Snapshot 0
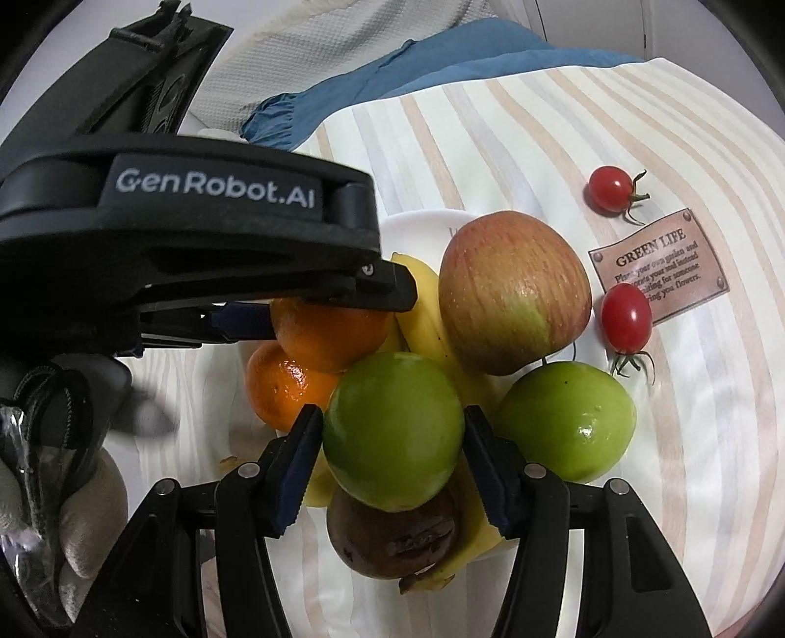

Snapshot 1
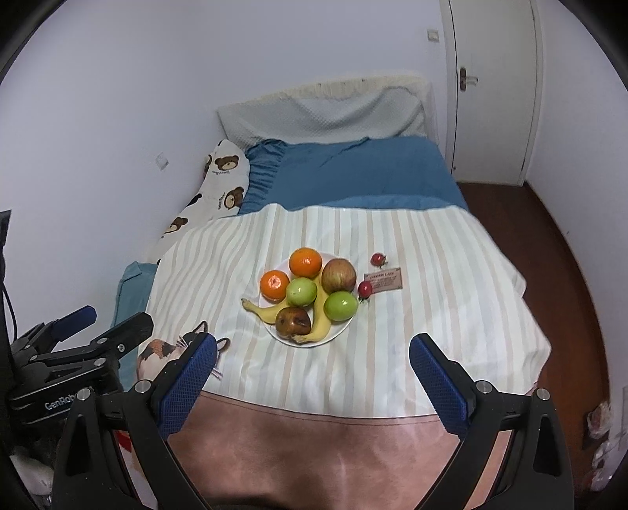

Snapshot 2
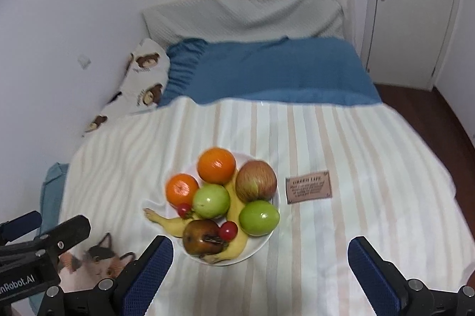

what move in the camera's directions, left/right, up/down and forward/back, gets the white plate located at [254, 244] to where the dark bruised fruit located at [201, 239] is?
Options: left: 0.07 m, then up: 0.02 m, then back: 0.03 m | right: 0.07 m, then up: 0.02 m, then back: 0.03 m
left: 0.07 m, then up: 0.02 m, then back: 0.03 m
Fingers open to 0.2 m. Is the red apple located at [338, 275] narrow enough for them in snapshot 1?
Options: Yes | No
Yes
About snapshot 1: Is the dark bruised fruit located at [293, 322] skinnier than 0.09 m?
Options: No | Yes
Yes
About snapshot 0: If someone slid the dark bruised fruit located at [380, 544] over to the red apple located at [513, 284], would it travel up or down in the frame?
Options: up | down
up
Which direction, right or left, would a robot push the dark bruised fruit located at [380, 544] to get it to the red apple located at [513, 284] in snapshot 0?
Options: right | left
right
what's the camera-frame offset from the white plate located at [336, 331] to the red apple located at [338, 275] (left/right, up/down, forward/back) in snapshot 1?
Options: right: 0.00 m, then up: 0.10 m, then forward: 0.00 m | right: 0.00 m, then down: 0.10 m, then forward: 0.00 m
right: 0.00 m, then up: 0.10 m, then forward: 0.00 m
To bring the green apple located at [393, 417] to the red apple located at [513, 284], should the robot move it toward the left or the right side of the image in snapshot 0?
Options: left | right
right
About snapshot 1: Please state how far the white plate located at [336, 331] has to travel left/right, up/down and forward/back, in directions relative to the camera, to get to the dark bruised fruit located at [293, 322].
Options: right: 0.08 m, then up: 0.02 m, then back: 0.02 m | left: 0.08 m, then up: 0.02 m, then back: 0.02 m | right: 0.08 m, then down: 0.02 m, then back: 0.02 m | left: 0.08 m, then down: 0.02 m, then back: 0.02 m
left: 0.08 m, then up: 0.02 m, then back: 0.02 m
